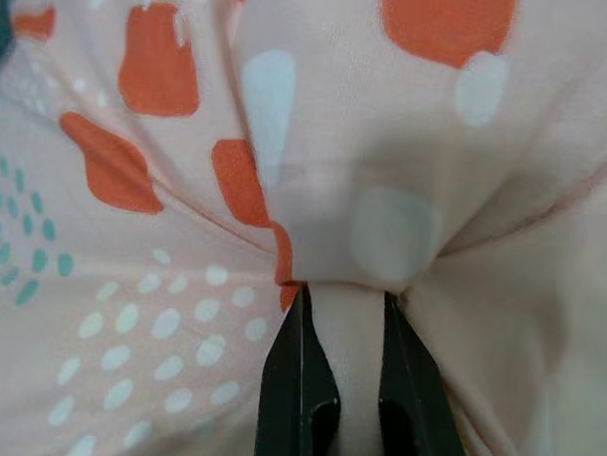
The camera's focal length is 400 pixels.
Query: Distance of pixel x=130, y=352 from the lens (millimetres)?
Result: 108 mm
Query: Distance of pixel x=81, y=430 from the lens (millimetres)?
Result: 101 mm
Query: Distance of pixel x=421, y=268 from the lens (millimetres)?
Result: 80 mm
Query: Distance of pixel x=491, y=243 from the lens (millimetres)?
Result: 87 mm
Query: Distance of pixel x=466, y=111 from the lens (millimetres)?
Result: 69 mm
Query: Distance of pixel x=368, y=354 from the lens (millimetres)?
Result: 73 mm
